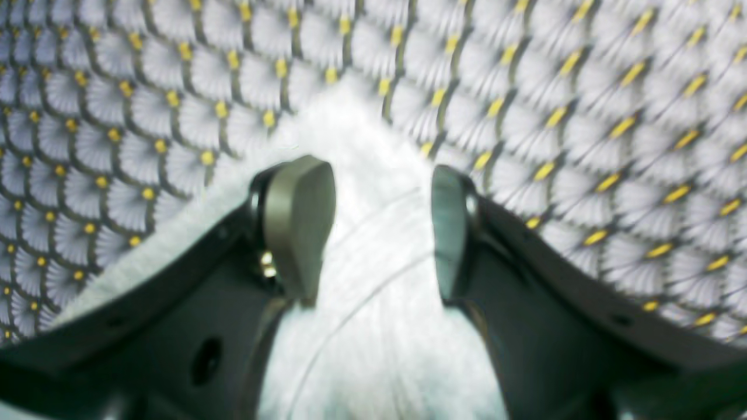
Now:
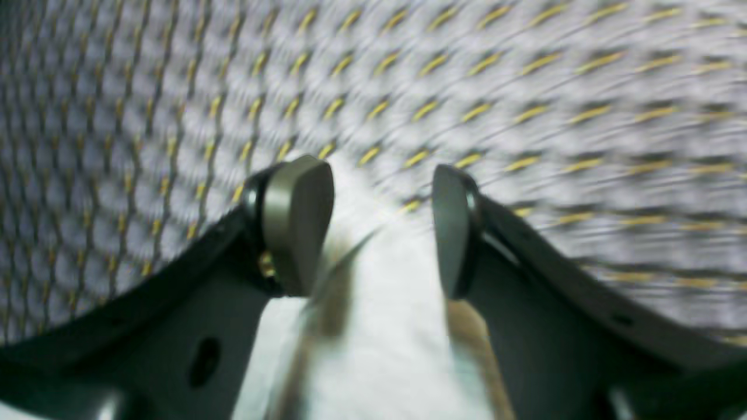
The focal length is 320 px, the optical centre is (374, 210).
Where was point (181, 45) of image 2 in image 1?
out of view
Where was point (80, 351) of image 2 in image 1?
on the gripper
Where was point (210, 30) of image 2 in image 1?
out of view
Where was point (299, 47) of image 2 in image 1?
out of view
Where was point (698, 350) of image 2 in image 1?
on the gripper
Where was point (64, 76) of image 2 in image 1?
out of view
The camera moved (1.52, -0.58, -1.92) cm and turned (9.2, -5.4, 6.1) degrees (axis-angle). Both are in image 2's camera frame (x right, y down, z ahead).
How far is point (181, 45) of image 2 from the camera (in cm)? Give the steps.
In image 1: out of view, so can't triangulate
Depth ≈ 21.6 cm
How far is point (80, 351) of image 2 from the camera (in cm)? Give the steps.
In image 1: it moves with the camera, so can't triangulate
Depth ≈ 4.7 cm
